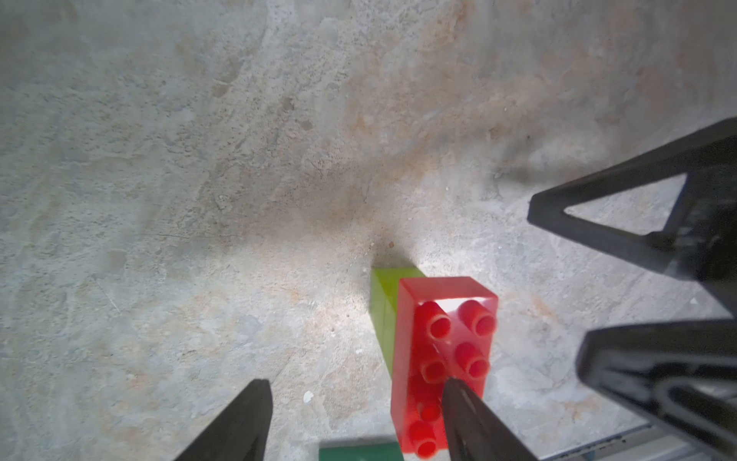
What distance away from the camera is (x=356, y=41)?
0.129m

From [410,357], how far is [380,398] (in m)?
0.111

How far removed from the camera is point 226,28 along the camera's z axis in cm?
12.2

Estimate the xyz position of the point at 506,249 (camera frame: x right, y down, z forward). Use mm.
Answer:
(96, 5, 167)

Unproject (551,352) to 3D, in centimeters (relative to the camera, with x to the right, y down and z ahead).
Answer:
(14.4, 7.7, 19.2)

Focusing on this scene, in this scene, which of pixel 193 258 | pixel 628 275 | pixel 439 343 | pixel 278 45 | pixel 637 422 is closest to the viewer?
pixel 439 343

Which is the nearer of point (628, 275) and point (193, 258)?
point (193, 258)

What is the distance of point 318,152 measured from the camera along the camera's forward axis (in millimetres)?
140

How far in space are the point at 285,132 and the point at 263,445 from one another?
5.08 inches

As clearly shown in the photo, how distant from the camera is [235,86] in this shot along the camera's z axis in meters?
0.128

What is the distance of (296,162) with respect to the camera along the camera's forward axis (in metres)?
0.140

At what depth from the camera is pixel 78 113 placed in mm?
123

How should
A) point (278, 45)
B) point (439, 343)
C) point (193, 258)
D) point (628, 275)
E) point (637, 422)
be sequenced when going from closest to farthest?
point (439, 343) < point (278, 45) < point (193, 258) < point (628, 275) < point (637, 422)

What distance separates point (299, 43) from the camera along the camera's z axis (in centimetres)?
12.7

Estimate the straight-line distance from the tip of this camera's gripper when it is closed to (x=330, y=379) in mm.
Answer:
90

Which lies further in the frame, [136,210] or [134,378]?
[134,378]

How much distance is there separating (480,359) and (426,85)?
12.6 centimetres

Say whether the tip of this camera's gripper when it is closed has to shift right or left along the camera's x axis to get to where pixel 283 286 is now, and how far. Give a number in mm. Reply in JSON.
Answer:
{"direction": "left", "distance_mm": 45}

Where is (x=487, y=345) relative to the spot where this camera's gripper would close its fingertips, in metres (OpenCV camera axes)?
(0.048, -0.014, 0.001)

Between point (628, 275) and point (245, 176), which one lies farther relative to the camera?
point (628, 275)

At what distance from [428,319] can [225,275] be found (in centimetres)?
11.9

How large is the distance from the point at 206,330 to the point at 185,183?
0.082 meters

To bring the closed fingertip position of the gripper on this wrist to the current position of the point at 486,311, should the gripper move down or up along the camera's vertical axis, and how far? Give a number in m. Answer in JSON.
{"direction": "up", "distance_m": 0.028}

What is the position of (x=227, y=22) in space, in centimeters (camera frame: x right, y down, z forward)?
(-6.1, -9.7, 12.1)

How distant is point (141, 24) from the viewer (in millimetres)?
118

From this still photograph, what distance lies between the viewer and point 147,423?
0.168 metres

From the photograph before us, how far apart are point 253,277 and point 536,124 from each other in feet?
0.606
